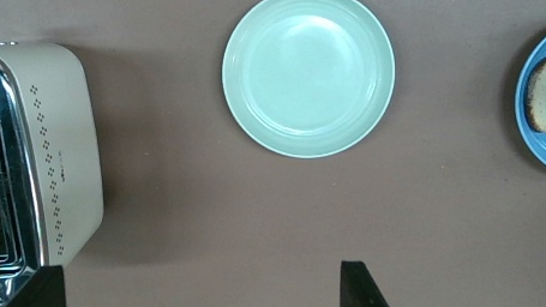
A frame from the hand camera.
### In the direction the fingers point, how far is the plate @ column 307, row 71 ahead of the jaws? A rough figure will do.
About 16 inches.

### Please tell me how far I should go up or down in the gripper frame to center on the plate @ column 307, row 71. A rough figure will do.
2 inches up.

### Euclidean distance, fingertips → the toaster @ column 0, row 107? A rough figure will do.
About 12 inches.

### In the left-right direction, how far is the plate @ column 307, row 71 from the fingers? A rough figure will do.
4 inches right.

